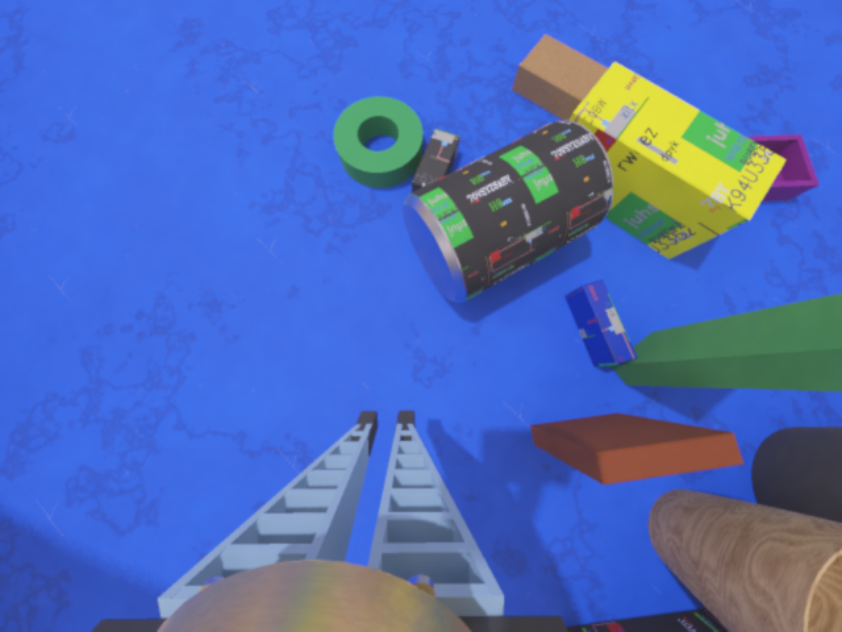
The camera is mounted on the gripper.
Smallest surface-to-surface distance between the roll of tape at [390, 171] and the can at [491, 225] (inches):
1.7 inches
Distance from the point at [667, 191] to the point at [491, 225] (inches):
5.0 inches
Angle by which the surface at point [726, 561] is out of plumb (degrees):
8 degrees
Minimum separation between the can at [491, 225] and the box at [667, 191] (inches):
0.4 inches
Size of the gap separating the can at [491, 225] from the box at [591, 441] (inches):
3.6 inches
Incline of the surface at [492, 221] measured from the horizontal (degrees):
21 degrees
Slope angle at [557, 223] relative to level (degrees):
50 degrees
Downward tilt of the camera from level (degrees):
78 degrees
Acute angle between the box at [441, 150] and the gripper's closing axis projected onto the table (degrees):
69 degrees
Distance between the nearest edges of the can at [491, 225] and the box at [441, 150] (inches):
0.6 inches
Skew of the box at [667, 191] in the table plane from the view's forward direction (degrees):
53 degrees
